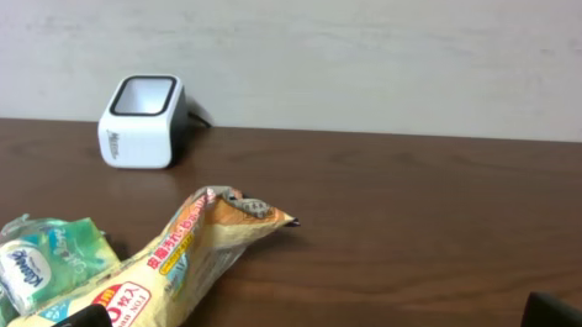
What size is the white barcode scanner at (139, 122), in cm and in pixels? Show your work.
Real size ≈ 10.7 cm
Edge pixels: (99, 122), (186, 122)
Apparent size = 186 − 99 = 87 px
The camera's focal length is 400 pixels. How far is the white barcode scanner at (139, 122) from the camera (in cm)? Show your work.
Distance from the camera = focal length × real size ÷ apparent size = 400 × 10.7 ÷ 87 = 49.2 cm
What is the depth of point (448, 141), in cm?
58.7
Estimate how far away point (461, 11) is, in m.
0.518
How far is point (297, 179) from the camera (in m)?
0.483
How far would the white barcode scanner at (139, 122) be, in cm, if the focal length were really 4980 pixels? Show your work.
Distance from the camera = focal length × real size ÷ apparent size = 4980 × 10.7 ÷ 87 = 612.5 cm
